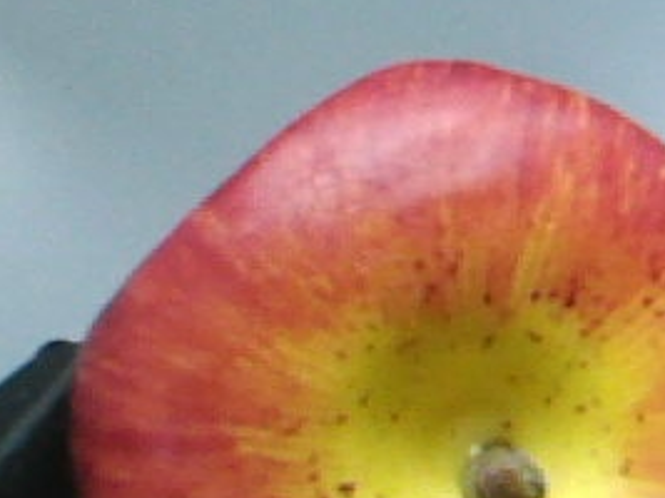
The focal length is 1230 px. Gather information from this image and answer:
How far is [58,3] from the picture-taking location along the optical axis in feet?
4.592

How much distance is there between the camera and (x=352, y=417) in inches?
4.13

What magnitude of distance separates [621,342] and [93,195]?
1214 millimetres

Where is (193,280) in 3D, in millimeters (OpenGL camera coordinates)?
(-12, -3, -108)

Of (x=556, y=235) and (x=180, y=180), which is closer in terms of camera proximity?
(x=556, y=235)

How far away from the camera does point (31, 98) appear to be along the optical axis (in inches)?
53.04

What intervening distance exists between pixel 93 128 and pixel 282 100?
200 mm

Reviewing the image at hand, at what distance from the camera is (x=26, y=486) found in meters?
0.101

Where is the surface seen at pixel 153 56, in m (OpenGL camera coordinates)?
(-0.196, 0.212, -1.361)

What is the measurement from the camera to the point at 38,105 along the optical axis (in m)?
1.342

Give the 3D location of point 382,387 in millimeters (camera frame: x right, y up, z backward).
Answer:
(4, -12, -106)

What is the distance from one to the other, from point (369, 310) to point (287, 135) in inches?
0.79

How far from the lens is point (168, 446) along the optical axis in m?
0.104

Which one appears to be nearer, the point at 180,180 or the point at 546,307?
the point at 546,307

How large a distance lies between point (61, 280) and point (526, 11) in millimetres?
576

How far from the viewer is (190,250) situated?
11.0 cm

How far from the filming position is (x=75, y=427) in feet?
0.378

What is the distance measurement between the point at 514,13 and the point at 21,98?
54.3 centimetres

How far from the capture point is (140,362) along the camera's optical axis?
10.9 cm

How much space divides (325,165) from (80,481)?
0.035 meters
